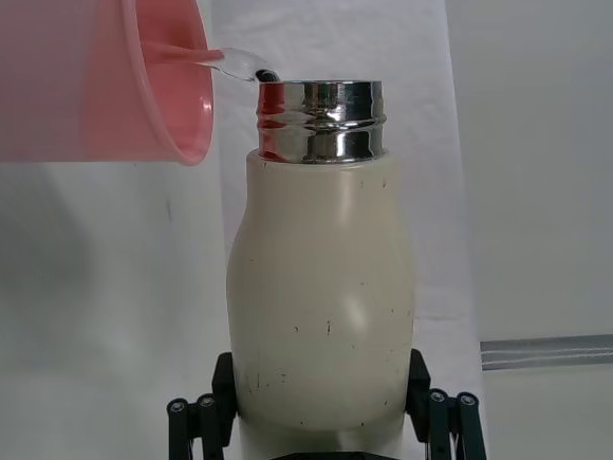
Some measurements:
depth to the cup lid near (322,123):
112 mm
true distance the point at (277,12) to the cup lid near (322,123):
533 mm
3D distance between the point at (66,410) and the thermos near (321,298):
148 mm
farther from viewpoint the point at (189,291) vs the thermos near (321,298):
the point at (189,291)
